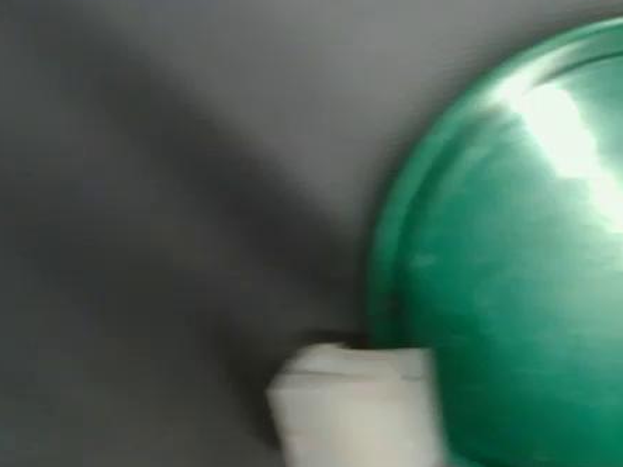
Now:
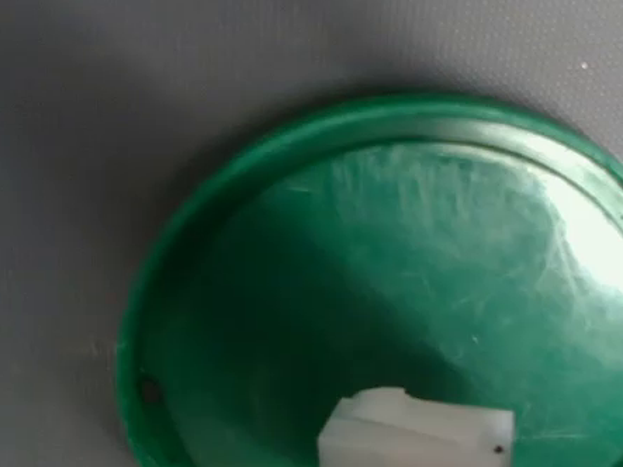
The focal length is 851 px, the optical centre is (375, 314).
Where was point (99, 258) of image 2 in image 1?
[359, 184]
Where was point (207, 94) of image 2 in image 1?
[458, 29]
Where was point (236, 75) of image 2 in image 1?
[483, 11]
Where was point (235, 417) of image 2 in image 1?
[469, 325]
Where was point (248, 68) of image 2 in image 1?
[492, 4]
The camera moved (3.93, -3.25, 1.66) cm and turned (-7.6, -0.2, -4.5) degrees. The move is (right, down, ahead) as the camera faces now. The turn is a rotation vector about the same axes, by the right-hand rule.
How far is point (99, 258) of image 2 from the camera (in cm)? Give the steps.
Match in image 1: (359, 184)
Lens distortion: small
Without the rotation = (359, 184) rotated by (7.6, 0.2, 4.5) degrees = (377, 65)
Shift in x = 377 - 99 = 278 px
Pixels from centre = 377 - 375 = 2 px
Depth = (focal length * move right - pixels from centre * move ahead) / shift = (851 * 3.93 - 2 * 1.66) / 278 = (3344.43 - 3.32) / 278 = 3341.11 / 278 = 12.0 cm
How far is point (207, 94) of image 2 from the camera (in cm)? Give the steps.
Match in image 1: (458, 29)
Lens distortion: small
Without the rotation = (458, 29) rotated by (7.6, 0.2, 4.5) degrees = (494, -95)
Shift in x = 494 - 207 = 287 px
Pixels from centre = 494 - 375 = 119 px
Depth = (focal length * move right - pixels from centre * move ahead) / shift = (851 * 3.93 - 119 * 1.66) / 287 = (3344.43 - 197.54) / 287 = 3146.89 / 287 = 11.0 cm
